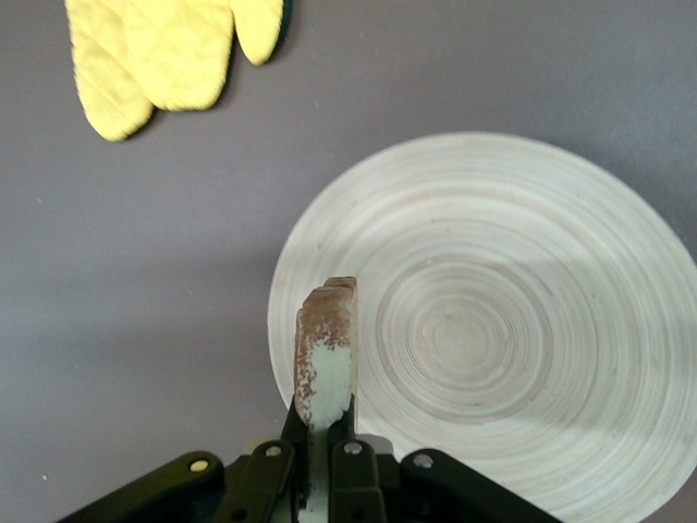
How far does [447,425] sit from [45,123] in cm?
53.6

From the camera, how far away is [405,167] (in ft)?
0.952

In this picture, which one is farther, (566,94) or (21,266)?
(21,266)

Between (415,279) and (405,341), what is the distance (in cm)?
5.2

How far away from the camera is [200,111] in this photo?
1.294 ft

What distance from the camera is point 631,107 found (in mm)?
267

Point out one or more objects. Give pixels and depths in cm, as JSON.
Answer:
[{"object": "desk", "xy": [131, 326], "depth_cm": 47.4}, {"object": "toast", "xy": [326, 365], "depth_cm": 12.9}, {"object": "plate", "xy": [512, 326], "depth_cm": 30.3}, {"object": "oven mitts", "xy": [163, 55], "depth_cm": 37.5}]

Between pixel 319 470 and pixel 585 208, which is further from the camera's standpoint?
pixel 585 208

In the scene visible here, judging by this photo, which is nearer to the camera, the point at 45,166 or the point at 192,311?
the point at 192,311

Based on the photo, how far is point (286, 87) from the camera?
35.7cm

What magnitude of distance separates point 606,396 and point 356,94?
0.283 metres

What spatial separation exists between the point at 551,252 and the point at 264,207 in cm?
24.0

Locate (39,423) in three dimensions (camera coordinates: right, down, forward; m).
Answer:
(-0.427, 0.220, 0.573)

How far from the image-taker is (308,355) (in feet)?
0.424

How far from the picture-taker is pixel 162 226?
1.422ft

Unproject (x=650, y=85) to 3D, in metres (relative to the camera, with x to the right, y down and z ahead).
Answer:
(0.188, -0.111, 0.262)

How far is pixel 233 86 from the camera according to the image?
37.7 cm

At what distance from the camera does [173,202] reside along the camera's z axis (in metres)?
0.423
